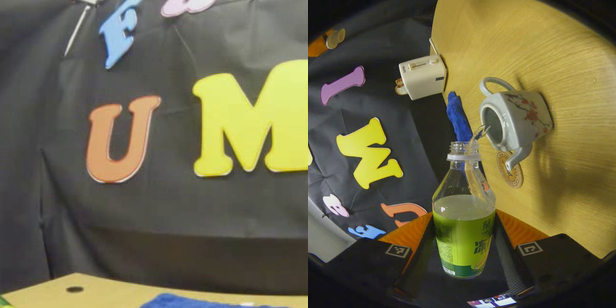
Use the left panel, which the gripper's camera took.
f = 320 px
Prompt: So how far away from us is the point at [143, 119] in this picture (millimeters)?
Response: 990 millimeters from the camera.

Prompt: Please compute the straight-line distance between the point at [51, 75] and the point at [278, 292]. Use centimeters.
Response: Roughly 133.2 centimeters.

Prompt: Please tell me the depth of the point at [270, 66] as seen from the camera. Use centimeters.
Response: The camera is 74.8 centimeters from the point at [270, 66].

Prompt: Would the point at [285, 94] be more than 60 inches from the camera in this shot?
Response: No.

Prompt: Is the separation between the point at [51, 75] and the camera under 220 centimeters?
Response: Yes.

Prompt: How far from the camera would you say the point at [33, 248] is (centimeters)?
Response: Close to 122.5 centimeters.

